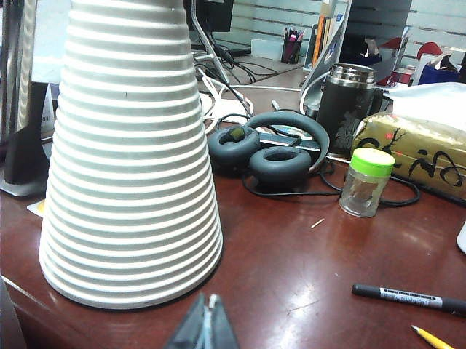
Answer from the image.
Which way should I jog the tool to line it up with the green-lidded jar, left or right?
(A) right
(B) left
A
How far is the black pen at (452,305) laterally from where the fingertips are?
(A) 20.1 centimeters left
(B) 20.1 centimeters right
B
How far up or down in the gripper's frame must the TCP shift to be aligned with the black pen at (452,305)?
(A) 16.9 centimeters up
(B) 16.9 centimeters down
B
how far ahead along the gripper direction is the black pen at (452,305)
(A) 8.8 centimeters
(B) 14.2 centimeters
B
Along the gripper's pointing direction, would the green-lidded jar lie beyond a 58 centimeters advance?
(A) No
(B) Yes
A
